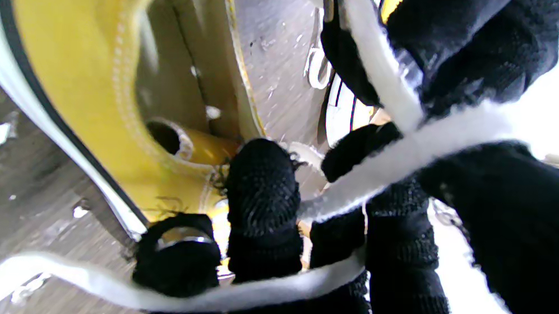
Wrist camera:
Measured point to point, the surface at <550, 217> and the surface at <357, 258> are 66 millimetres apart.
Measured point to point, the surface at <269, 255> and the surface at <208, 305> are 21 millimetres apart.
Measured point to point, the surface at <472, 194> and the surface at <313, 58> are 250 millimetres apart.
